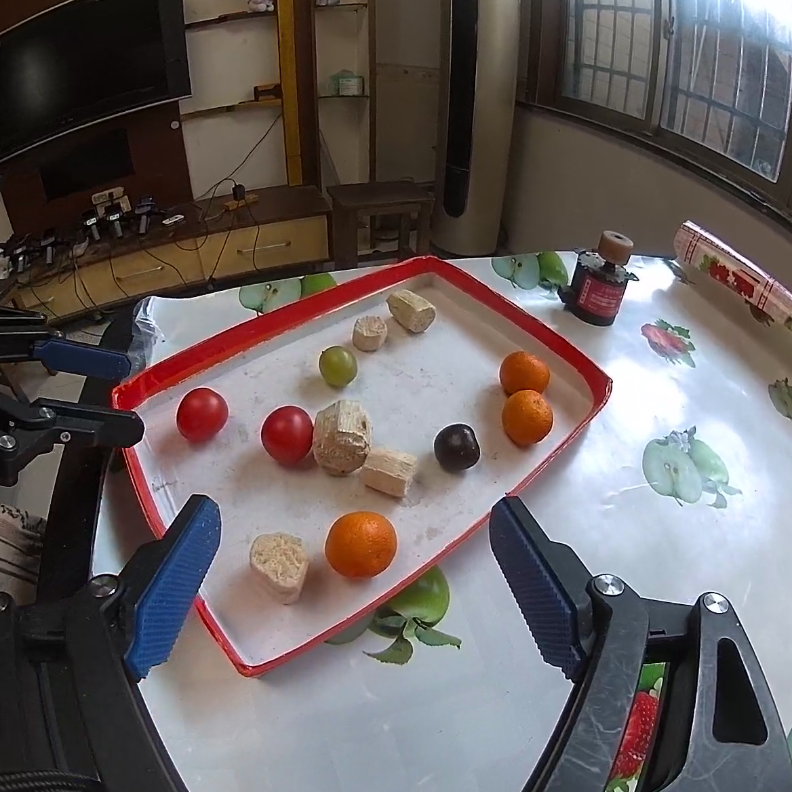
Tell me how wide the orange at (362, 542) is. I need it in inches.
I'd estimate 1.3in.
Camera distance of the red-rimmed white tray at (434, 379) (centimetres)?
Roughly 29.9cm from the viewpoint.
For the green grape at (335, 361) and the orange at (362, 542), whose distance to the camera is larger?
The green grape lies farther out.
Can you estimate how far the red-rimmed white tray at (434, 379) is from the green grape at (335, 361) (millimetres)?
~73mm
